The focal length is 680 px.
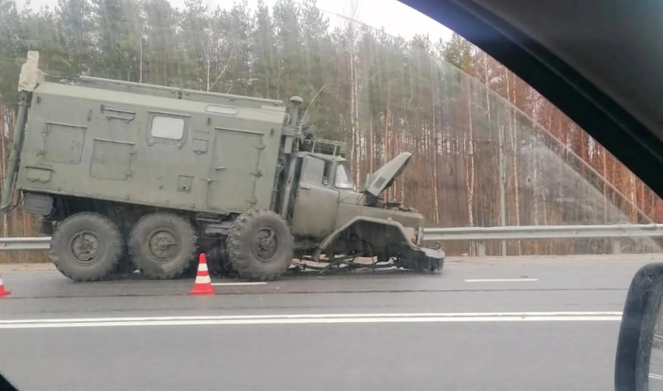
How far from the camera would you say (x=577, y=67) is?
2.95 metres

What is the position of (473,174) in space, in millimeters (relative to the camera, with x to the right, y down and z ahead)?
(1601, -235, 7695)

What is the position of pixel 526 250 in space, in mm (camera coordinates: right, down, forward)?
(2860, 803, 10000)

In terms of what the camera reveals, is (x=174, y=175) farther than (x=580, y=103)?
Yes

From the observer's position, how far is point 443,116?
7.23 metres

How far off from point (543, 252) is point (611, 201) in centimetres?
663

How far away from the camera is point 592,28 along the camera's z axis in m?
2.78

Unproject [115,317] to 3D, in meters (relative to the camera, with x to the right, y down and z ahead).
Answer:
(-2.31, 1.31, 7.31)

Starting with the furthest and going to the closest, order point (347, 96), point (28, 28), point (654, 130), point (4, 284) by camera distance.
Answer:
point (4, 284)
point (347, 96)
point (28, 28)
point (654, 130)

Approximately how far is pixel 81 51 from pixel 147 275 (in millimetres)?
4014

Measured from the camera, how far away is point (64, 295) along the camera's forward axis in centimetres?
905

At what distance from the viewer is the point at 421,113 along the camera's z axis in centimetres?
762

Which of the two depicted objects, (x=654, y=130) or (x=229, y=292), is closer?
(x=654, y=130)

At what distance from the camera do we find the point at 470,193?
25.9ft

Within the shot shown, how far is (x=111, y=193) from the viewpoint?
34.3 feet

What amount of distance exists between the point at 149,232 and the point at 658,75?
8.83 m

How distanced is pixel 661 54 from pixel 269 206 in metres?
8.30

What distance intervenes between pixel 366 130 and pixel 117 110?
397 centimetres

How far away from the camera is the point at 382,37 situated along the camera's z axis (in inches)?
234

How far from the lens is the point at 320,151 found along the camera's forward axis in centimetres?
1075

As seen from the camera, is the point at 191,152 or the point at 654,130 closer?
the point at 654,130

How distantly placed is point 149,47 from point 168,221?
374 cm

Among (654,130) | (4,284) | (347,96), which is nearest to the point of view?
(654,130)
